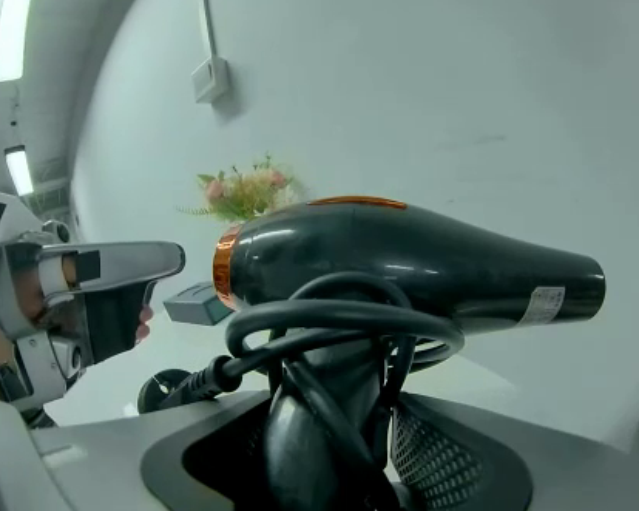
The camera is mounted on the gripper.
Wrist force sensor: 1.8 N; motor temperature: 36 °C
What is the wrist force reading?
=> 1.8 N
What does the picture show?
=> A black hair dryer with copper-coloured trim and its cord wound around the handle is close to the camera, with flowers, a small grey box and a pale wall behind it and part of a gripper at the left.
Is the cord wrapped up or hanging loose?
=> Wrapped up around the handle.
Tell me how far into the scene the hair dryer @ x=412, y=269 sits, measured from the camera. [cm]
=> 9.8
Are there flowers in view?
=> Yes, there are.
